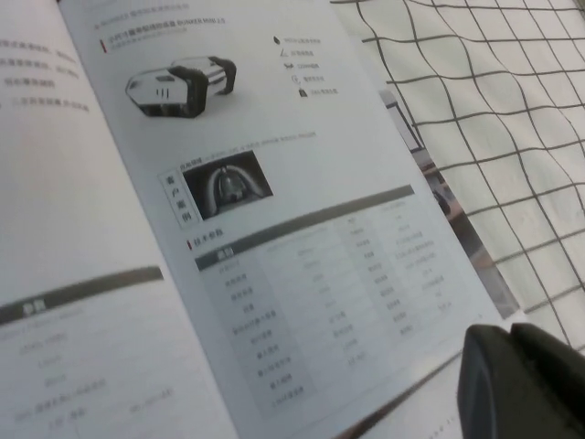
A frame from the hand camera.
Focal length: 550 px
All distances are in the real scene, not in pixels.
**Question:** What's the length of the vector from the spot at (142, 374) to the spot at (200, 301)?
**Answer:** 2.0 inches

**Question:** what is distance of the spot at (200, 301) to the camera
**Answer:** 12.1 inches

**Question:** Depth to the spot at (576, 254), please.
**Answer:** 18.1 inches

